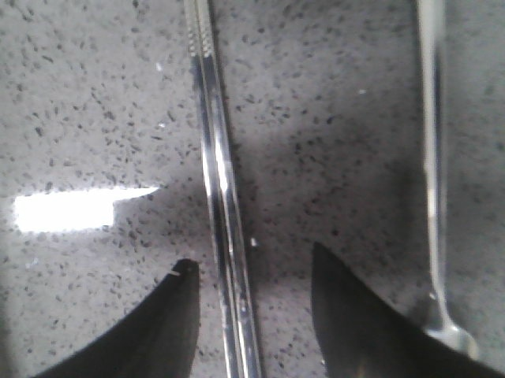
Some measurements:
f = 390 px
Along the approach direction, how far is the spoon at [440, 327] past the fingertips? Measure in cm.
2.6cm.
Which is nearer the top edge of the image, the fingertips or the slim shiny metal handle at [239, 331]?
The fingertips are closer to the top edge than the slim shiny metal handle at [239, 331].
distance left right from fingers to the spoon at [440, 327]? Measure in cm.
Should be 7.1cm right.
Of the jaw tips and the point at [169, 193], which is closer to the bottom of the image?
The jaw tips are nearer the bottom of the image than the point at [169, 193].
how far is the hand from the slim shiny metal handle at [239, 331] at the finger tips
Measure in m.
Around 0.043m, I'd say.
